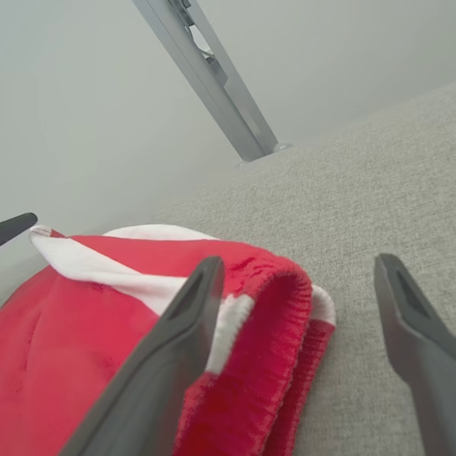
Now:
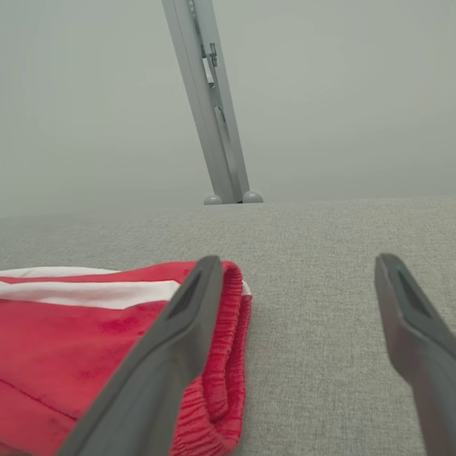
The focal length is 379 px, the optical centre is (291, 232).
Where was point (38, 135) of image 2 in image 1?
[54, 159]
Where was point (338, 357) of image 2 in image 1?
hidden
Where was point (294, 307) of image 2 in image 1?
[334, 293]
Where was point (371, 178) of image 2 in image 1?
[418, 76]
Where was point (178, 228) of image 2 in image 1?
[180, 216]
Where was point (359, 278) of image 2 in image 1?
[430, 216]
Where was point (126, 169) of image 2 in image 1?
[147, 164]
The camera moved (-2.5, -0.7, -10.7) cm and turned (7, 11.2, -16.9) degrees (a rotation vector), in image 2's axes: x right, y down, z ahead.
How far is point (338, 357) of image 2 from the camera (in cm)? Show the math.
In image 1: hidden, so can't triangulate
Depth by eye ≈ 22.1 cm
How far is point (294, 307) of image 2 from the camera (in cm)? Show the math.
In image 1: (334, 293)
Lens distortion: small
Corrected for the turn = (334, 293) rotated by (-7, -11.2, 16.9) degrees = (234, 341)
Disparity in x = 234 − 294 = -60 px
Pixels from centre = 234 − 291 = -57 px
Depth = (focal length × move right − pixels from centre × move ahead) / disparity = (379 × (-2.5) − (-57) × (-10.7)) / (-60) = (-947.5 − 609.9) / (-60) = -1557.4 / (-60) = 26.0 cm
